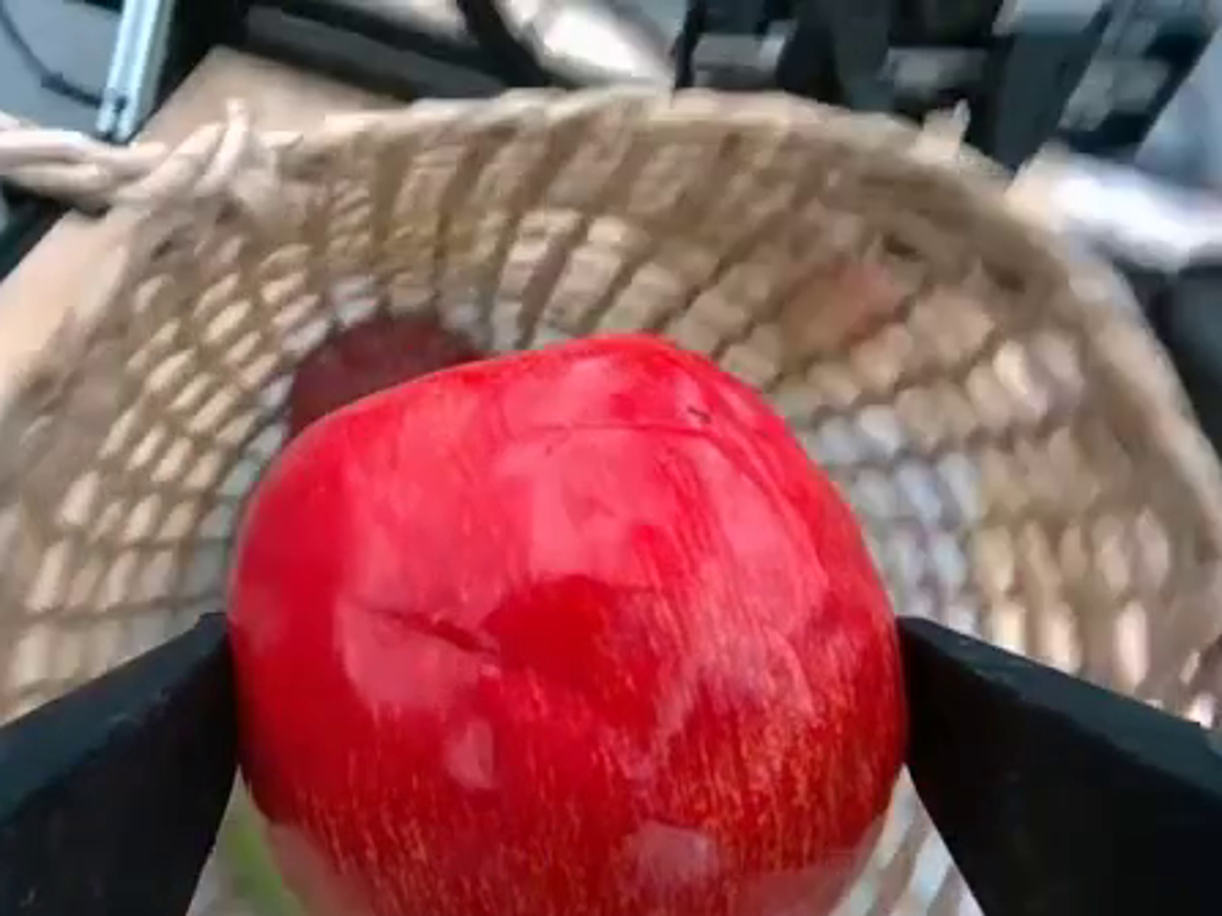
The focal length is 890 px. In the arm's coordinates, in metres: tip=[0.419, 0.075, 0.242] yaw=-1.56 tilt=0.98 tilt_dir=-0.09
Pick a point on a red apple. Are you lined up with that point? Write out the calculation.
Red apple: pixel (575, 712)
Going straight down, the gripper lands at: (579, 648)
Offset right in the picture ≈ -0.006 m
Offset up in the picture ≈ -0.017 m
Picture right, in the arm's axes = (cos(yaw), sin(yaw)) = (cos(-1.56), sin(-1.56)) = (0.011, -1.000)
Picture up, in the arm's axes = (-sin(yaw), cos(yaw)) = (1.000, 0.011)
Move = offset right · picture right + offset up · picture up = -0.006 · (0.011, -1.000) + (-0.017) · (1.000, 0.011) = (-0.017, 0.006) m
New position = tip + move = (0.419, 0.075) + (-0.017, 0.006) = (0.402, 0.081) m
Length of the move = √((-0.017)² + 0.006²) = 0.018 m
Lined up (within 0.02 m)? 0.018 < 0.02, so yes
